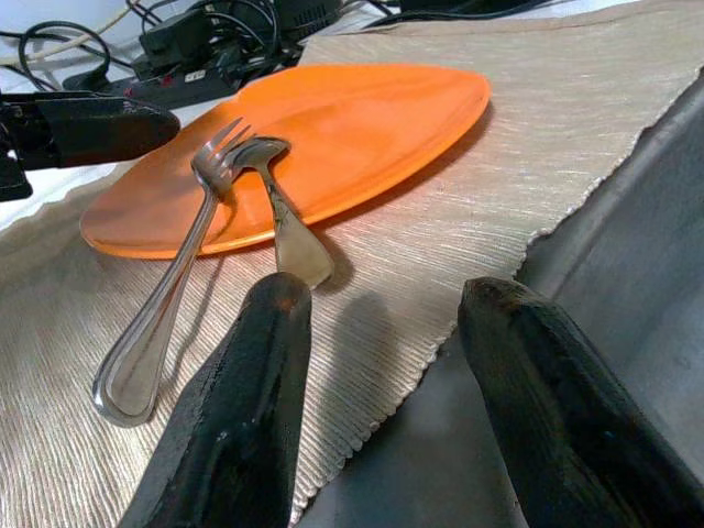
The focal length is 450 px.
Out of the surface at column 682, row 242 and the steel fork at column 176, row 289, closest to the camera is the steel fork at column 176, row 289.
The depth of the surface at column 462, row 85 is 24.8cm.
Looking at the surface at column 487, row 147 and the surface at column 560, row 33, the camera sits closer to the surface at column 487, row 147.
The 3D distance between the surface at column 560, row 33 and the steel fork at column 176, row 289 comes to 29.9cm.
